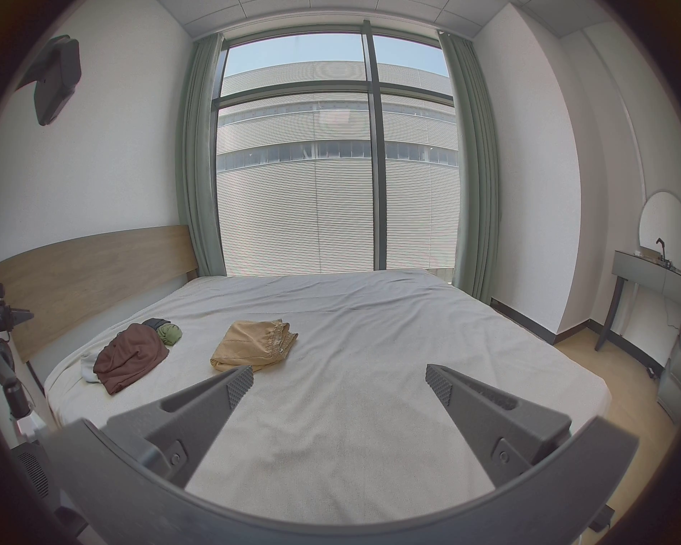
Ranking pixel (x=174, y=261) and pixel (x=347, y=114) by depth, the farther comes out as pixel (x=347, y=114).
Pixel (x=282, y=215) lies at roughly 149 cm from the camera.
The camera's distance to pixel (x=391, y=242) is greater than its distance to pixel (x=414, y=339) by 92 cm.
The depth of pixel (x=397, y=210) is 145 cm.
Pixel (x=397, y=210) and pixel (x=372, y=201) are 23 cm apart.
